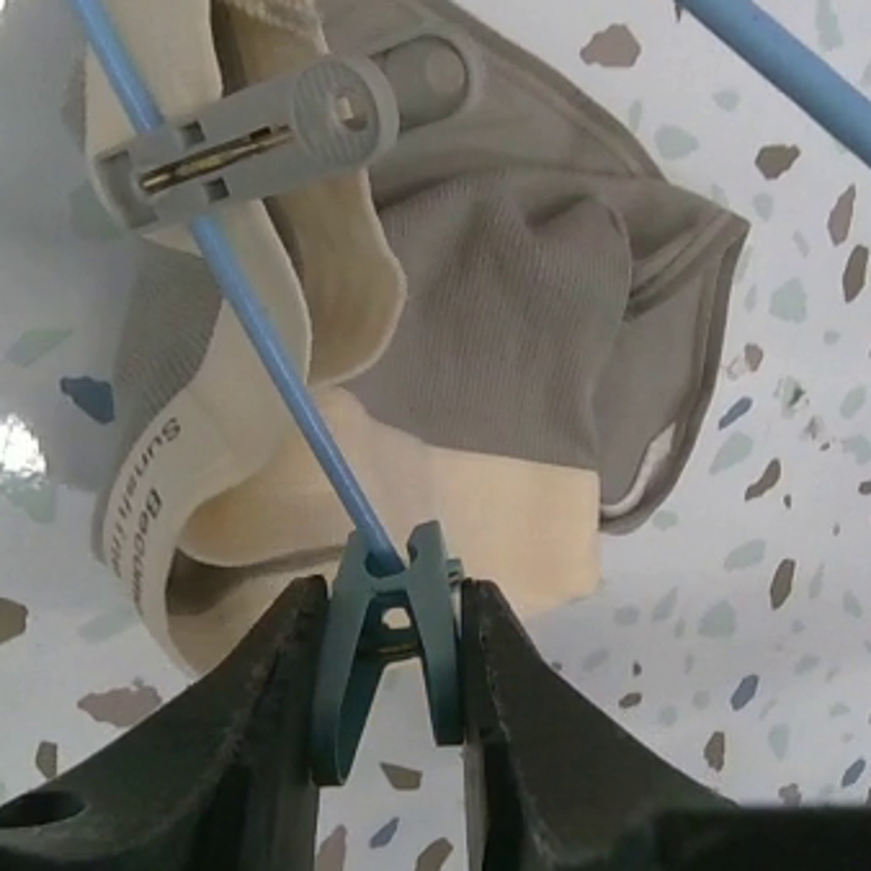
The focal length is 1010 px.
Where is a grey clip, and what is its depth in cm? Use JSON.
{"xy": [315, 124], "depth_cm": 14.3}
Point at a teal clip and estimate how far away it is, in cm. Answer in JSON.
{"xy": [362, 642], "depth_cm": 13.4}
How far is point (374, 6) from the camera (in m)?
0.245
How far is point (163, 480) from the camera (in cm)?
20.3
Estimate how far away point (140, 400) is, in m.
0.242
